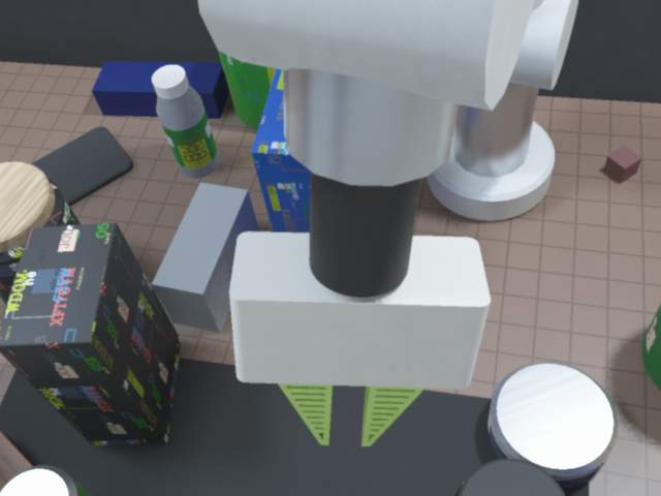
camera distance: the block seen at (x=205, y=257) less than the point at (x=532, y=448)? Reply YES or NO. NO
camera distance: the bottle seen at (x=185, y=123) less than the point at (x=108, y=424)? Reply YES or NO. NO
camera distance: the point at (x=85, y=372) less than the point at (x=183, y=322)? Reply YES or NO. YES
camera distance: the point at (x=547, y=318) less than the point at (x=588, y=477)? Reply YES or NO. NO
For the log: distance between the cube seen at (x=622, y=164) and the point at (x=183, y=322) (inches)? 16.0
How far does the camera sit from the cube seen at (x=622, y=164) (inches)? 26.3
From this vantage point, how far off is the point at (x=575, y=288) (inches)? 24.6
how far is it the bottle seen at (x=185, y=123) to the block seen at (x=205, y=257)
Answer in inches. 5.7
